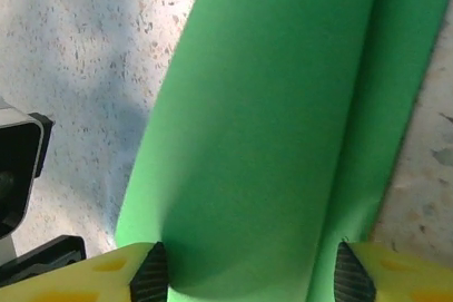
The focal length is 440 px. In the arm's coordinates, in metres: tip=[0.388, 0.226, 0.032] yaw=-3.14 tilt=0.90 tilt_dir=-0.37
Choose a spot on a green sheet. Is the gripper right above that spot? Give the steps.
Green sheet: pixel (246, 190)
Going straight down, the gripper lands at: (250, 264)
Gap right in the image ≈ 0.003 m
Gap up in the image ≈ 0.019 m
Image right, in the arm's axes = (cos(yaw), sin(yaw)) = (cos(-3.14), sin(-3.14)) = (-1.000, -0.002)
Image up, in the arm's axes = (-sin(yaw), cos(yaw)) = (0.002, -1.000)
Move = gap right × image right + gap up × image up = 0.003 × (-1.000, -0.002) + 0.019 × (0.002, -1.000) = (-0.003, -0.019) m
New position = tip + move = (0.388, 0.226) + (-0.003, -0.019) = (0.385, 0.207) m
Length of the move = √((-0.003)² + (-0.019)²) = 0.019 m
Lined up (within 0.02 m)? 0.019 < 0.02, so yes
